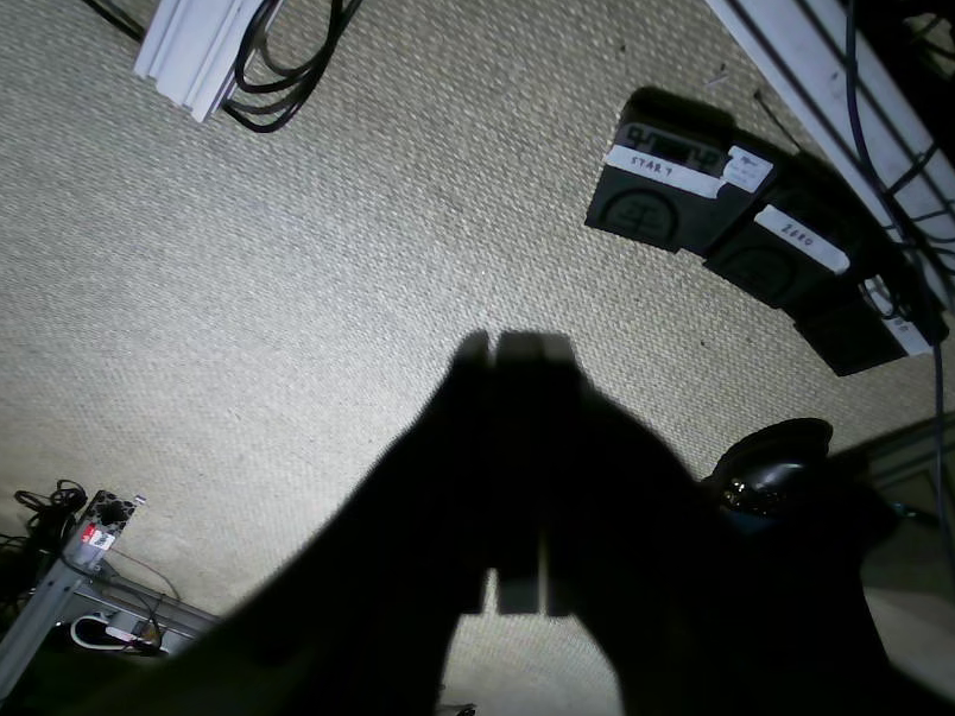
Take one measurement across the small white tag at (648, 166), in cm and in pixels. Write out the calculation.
True size ≈ 9.2 cm
Endpoints: (609, 153), (717, 189)
Size in the image = √((717 − 609)² + (189 − 153)²) = 114 px
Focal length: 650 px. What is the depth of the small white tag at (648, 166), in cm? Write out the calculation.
Depth = focal length × true size / size in the image = 650 × 9.2 / 114 = 52.5 cm
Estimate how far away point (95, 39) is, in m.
0.556
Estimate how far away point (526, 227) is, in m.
0.619
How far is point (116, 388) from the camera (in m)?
0.883
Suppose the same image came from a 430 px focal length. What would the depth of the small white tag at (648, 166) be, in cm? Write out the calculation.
Depth = focal length × true size / size in the image = 430 × 9.2 / 114 = 34.7 cm
